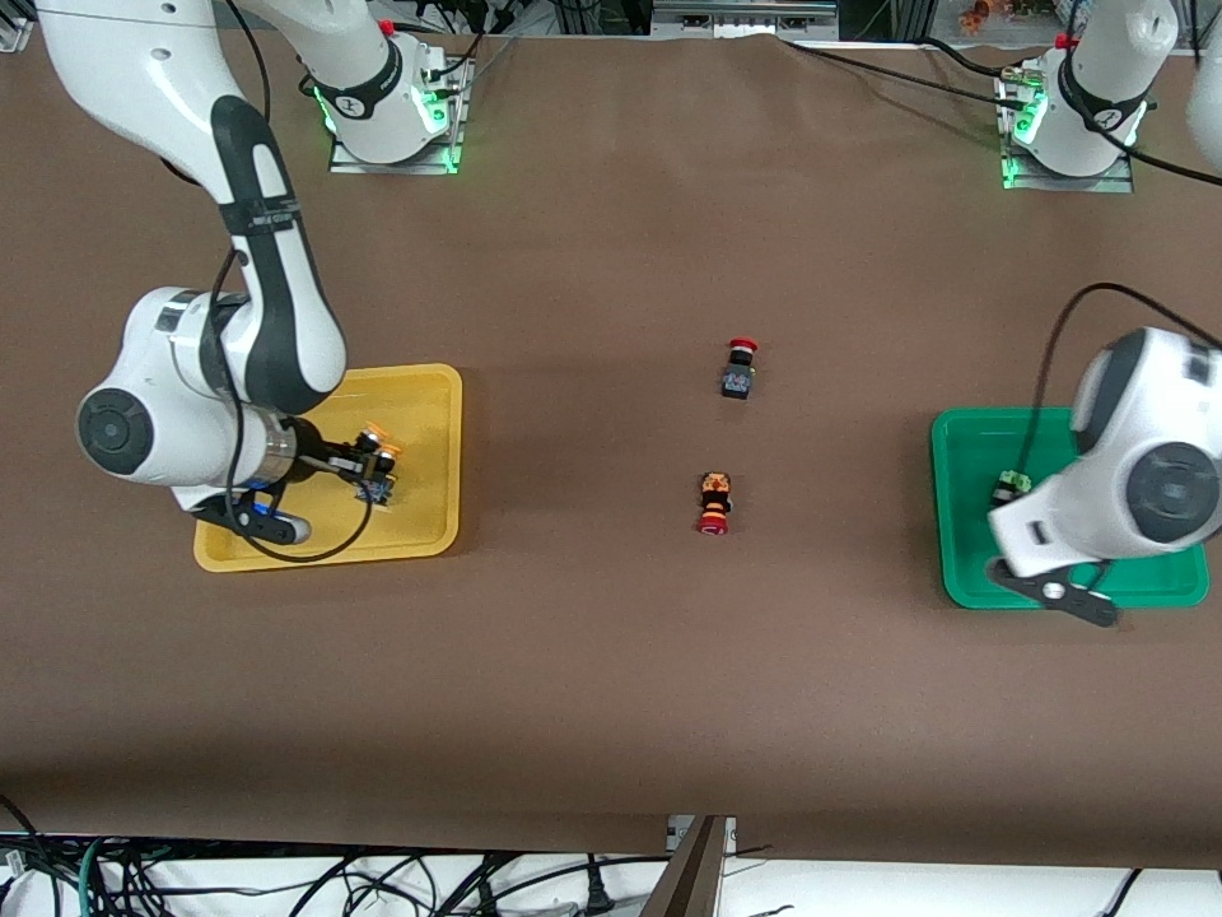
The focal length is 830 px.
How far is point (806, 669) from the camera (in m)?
1.018
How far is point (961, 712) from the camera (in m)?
1.002
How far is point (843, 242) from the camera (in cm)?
121.3
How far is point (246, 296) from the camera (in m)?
0.689
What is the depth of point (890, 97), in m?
1.292
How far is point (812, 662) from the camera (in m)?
1.021
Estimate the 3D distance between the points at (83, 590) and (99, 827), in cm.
28.9
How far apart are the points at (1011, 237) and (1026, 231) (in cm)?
2.5
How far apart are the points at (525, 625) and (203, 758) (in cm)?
40.2
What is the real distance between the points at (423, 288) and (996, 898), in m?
1.079
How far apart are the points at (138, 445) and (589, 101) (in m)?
0.868
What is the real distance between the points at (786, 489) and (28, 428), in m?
1.025
